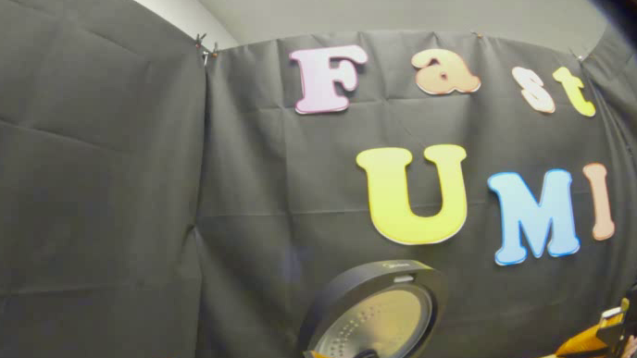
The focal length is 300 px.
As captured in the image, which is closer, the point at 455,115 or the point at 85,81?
the point at 85,81

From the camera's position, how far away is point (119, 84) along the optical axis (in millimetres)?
716

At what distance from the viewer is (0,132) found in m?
0.331

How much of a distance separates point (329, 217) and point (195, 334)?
61.8 centimetres

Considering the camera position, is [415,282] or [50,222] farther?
[50,222]

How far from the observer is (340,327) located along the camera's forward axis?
37.4 cm

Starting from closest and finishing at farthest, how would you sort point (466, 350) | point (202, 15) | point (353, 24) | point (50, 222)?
1. point (50, 222)
2. point (466, 350)
3. point (202, 15)
4. point (353, 24)

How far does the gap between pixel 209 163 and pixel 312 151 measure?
1.224ft

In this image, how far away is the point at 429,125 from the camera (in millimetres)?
964

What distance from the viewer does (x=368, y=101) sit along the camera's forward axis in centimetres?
103.5

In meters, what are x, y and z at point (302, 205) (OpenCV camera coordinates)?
(-0.050, 0.094, 0.917)

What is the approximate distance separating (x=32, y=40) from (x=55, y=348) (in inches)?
34.28

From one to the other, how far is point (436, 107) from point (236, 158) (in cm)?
74.9

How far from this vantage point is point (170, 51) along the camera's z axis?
997 mm

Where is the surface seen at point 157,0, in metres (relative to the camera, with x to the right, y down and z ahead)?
(-1.057, -1.608, 1.617)

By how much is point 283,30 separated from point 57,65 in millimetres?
2613

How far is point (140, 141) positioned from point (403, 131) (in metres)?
0.843

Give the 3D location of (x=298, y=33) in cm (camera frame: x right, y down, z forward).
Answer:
(-10.3, -170.5, 273.1)

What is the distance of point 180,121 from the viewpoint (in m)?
0.972

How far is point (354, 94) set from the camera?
3.463ft

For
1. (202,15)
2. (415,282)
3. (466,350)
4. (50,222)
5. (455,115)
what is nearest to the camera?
(415,282)

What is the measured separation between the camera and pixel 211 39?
4.385 feet

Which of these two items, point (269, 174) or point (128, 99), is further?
point (269, 174)
